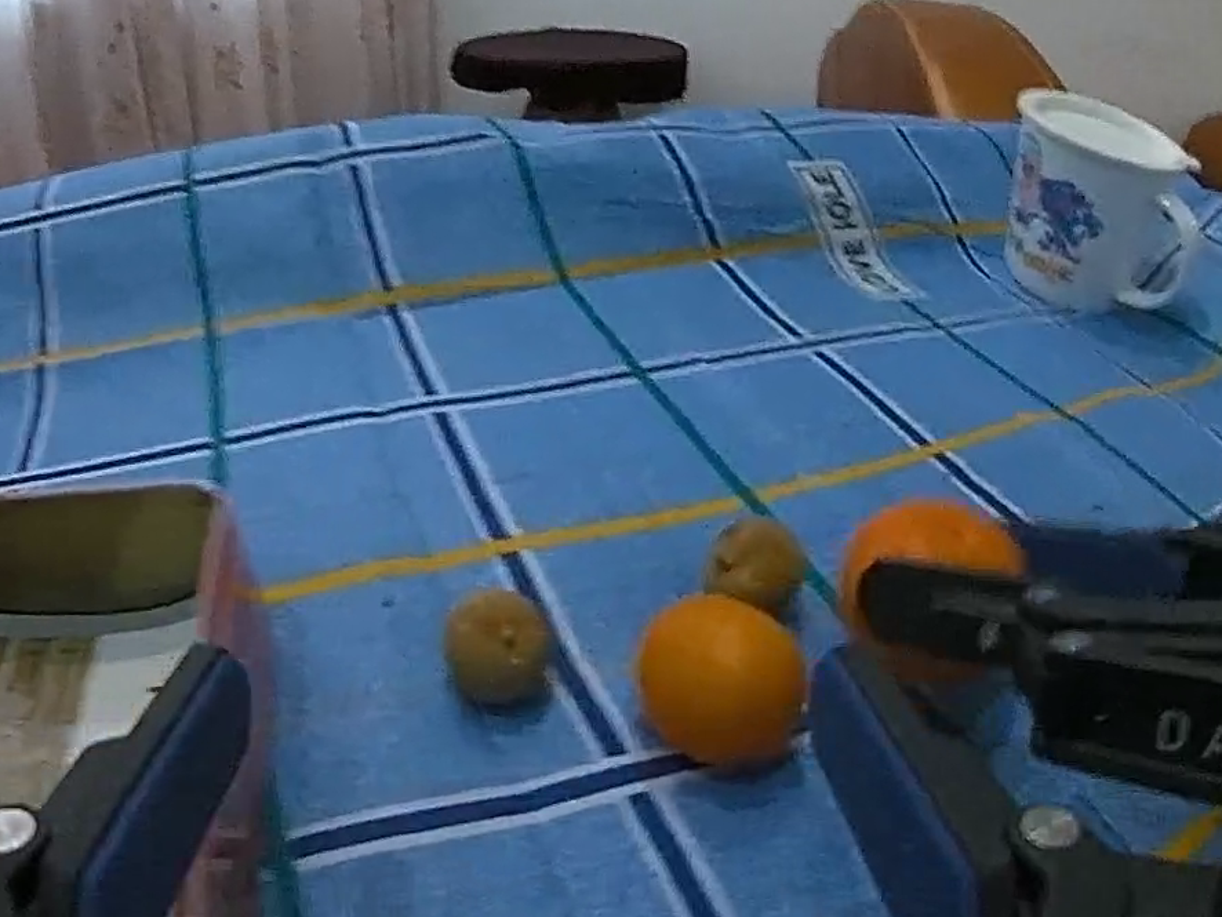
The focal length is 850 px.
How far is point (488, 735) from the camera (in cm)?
18.3
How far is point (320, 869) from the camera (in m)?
0.15
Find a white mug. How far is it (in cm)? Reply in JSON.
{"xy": [1097, 208], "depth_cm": 33.2}
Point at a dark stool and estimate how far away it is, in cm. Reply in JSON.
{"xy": [575, 77], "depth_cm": 187.6}
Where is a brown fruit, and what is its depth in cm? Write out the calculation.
Location: (498, 644)
Edges: (497, 588), (497, 706)
Size in the image = 706 - 588 = 118 px
Actual size ≈ 2.7 cm
Depth = focal length · actual size / size in the image = 850 · 2.7 / 118 = 19.4 cm
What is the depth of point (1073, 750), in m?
0.09
